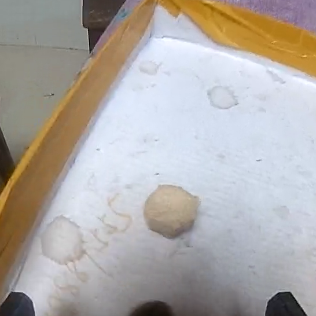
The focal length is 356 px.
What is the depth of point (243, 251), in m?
0.17
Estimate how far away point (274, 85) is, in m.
0.25
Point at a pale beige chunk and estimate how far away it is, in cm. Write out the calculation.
Pixel: (170, 210)
Edges: (145, 199), (194, 222)
Size in pixels = √((194 - 145)² + (222 - 199)²) = 54 px
True size ≈ 2.5 cm
Depth = focal length · true size / size in pixels = 356 · 2.5 / 54 = 16.5 cm
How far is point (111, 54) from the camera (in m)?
0.20
